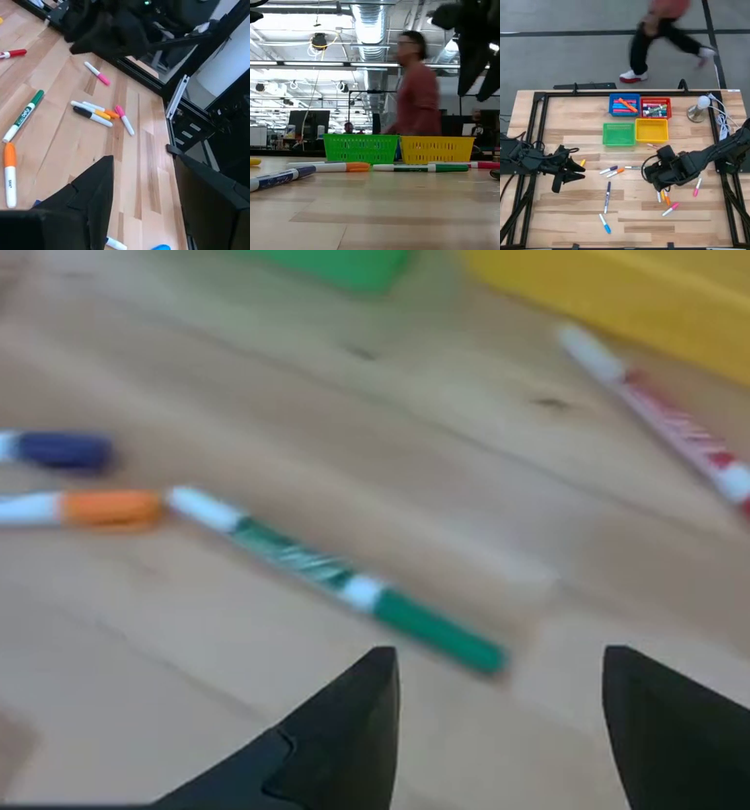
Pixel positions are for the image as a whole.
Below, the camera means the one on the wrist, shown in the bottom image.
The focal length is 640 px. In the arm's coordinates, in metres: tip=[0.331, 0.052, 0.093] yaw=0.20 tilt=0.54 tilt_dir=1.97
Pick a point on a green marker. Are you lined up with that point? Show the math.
Green marker: pixel (337, 580)
Going straight down, the gripper lands at: (508, 665)
Error right in the picture ~ -0.058 m
Error up in the picture ~ 0.028 m
Picture right, in the arm's axes = (cos(yaw), sin(yaw)) = (cos(0.20), sin(0.20)) = (0.980, 0.199)
Picture up, in the arm's axes = (-sin(yaw), cos(yaw)) = (-0.199, 0.980)
Move = error right * picture right + error up * picture up = -0.058 * (0.980, 0.199) + 0.028 * (-0.199, 0.980) = (-0.062, 0.016) m
Goal = tip + move = (0.331, 0.052) + (-0.062, 0.016) = (0.269, 0.068) m
Distance to move = sqrt((-0.062)**2 + 0.016**2) = 0.064 m
Lined up (within 0.02 m)? 0.064 >= 0.02, so no
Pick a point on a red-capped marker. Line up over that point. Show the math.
Red-capped marker: pixel (716, 456)
Going straight down, the gripper lands at: (508, 665)
Error right in the picture ~ 0.072 m
Error up in the picture ~ 0.070 m
Picture right, in the arm's axes = (cos(yaw), sin(yaw)) = (cos(0.20), sin(0.20)) = (0.980, 0.199)
Picture up, in the arm's axes = (-sin(yaw), cos(yaw)) = (-0.199, 0.980)
Move = error right * picture right + error up * picture up = 0.072 * (0.980, 0.199) + 0.070 * (-0.199, 0.980) = (0.057, 0.083) m
Goal = tip + move = (0.331, 0.052) + (0.057, 0.083) = (0.388, 0.135) m
Distance to move = sqrt(0.057**2 + 0.083**2) = 0.101 m
Lined up before the move (within 0.02 m)? 0.101 >= 0.02, so no
